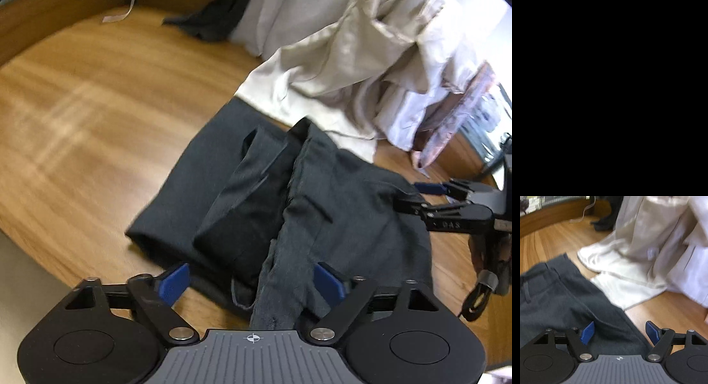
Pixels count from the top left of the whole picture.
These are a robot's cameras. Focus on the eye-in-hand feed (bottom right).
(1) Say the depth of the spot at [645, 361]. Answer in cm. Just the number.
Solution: 5.0
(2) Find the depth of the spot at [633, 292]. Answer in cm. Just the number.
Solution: 24.5
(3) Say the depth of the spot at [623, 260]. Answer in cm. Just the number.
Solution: 31.0
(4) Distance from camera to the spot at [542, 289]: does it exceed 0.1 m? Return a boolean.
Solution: True
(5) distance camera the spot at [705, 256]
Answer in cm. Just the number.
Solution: 19.4
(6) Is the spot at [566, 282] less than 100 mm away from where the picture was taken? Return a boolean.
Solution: False
